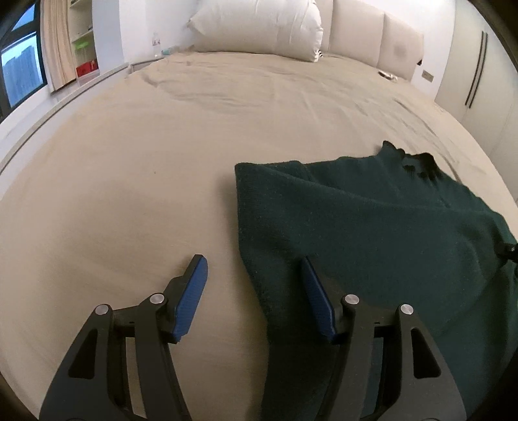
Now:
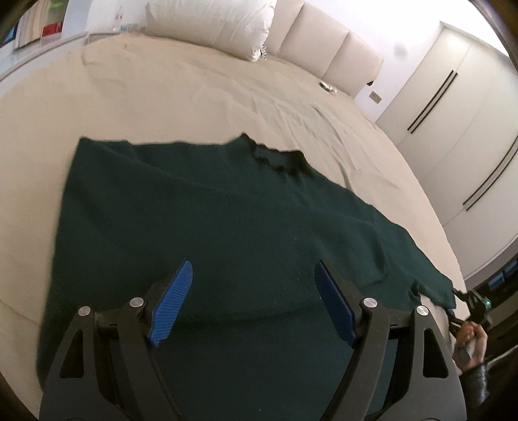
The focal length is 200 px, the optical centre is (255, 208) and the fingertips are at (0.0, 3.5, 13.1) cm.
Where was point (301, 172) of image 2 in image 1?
[435, 175]
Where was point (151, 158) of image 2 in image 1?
[332, 179]
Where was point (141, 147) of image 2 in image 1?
[314, 166]
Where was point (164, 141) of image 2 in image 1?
[331, 157]
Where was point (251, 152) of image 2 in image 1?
[400, 161]
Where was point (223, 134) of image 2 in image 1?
[364, 143]
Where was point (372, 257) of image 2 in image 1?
[493, 248]
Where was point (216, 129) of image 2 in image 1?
[357, 139]
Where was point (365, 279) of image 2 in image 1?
[494, 268]
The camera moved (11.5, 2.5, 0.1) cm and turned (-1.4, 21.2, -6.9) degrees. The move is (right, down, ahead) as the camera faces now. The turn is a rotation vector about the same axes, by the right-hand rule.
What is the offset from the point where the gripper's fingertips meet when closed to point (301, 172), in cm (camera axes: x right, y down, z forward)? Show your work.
Same point in image 1: (435, 175)
Lens distortion: too large to triangulate
Estimated depth ≈ 29.1 cm
Right of the camera ≈ 6.9 cm
Down from the camera ≈ -5.4 cm
Offset = (right, down, depth) − fingertips = (6.9, -5.4, 29.1) − (0.0, 3.5, 13.1) = (6.9, -8.9, 16.0) cm
Would the fingertips close on that exact spot? no
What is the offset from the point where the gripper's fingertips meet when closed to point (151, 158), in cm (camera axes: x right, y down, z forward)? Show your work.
Same point in image 1: (332, 179)
Lens distortion: too large to triangulate
Estimated depth ≈ 19.2 cm
Right of the camera ≈ -11.4 cm
Down from the camera ≈ -5.5 cm
Offset = (right, down, depth) − fingertips = (-11.4, -5.5, 19.2) − (0.0, 3.5, 13.1) = (-11.4, -9.0, 6.1) cm
Would the fingertips close on that exact spot? no
